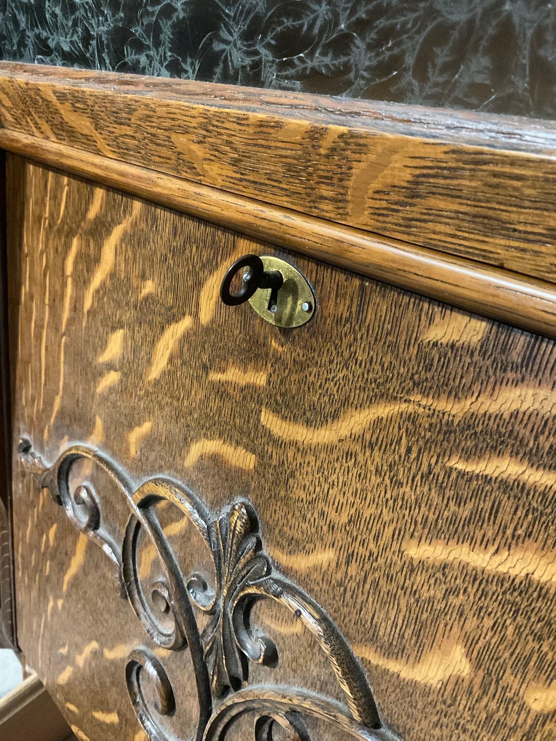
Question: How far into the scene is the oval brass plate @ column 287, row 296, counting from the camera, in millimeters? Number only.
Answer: 330

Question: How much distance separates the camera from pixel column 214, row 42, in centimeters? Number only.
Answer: 35.0

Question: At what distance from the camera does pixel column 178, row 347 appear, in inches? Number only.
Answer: 15.5

